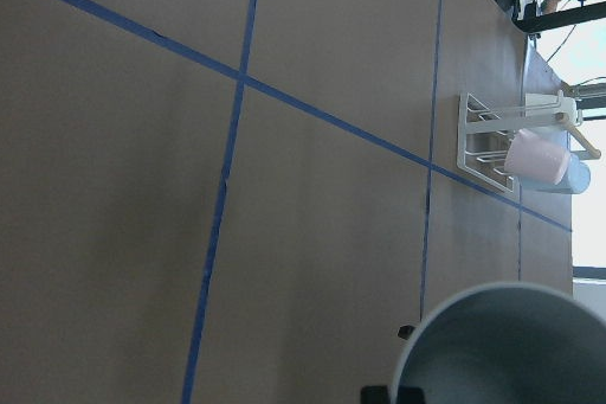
What does the pale IKEA cup at (535, 158) measure across in mm? Answer: 66mm
The pale IKEA cup at (535, 158), length end to end in mm? Answer: 93mm
At what distance from the camera does the pale IKEA cup at (535, 158) appear in mm? Answer: 861mm
